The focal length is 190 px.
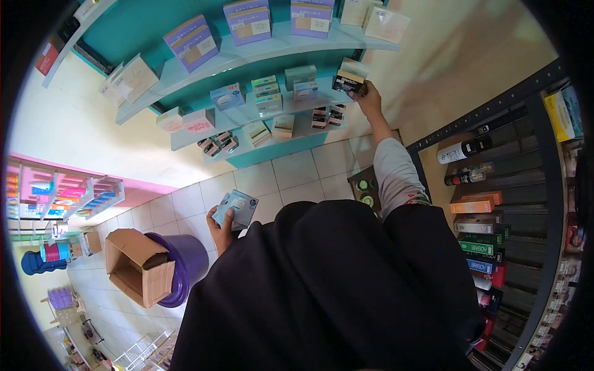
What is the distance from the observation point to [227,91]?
1.337ft

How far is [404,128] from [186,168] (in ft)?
5.145

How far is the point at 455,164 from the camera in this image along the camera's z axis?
504 millimetres

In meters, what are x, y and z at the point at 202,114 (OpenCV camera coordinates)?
(-0.242, -0.196, 0.407)

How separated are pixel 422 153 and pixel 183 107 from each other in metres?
0.760

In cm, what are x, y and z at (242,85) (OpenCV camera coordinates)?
(-16.2, -31.0, 47.7)

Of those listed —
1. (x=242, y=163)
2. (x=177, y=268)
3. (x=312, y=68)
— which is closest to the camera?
(x=312, y=68)

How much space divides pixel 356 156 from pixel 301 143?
16.88 inches

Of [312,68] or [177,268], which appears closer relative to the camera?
[312,68]

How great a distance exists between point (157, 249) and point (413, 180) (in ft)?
3.744

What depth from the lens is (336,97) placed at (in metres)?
0.506

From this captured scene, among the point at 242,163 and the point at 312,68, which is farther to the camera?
the point at 242,163

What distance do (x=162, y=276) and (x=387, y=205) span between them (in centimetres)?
107.5

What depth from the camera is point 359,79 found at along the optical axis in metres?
0.431

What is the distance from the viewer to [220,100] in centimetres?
43.3

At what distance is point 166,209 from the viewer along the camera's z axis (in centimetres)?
130.1

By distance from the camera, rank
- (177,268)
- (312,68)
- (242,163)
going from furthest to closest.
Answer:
1. (242,163)
2. (177,268)
3. (312,68)

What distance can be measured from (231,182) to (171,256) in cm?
69.2

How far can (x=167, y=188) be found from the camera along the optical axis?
4.249 ft

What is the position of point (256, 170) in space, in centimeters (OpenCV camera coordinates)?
(-30.7, -15.6, 136.5)

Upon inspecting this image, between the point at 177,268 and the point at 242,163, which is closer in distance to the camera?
the point at 177,268

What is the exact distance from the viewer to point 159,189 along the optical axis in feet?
4.197

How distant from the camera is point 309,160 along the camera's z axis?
53.92 inches
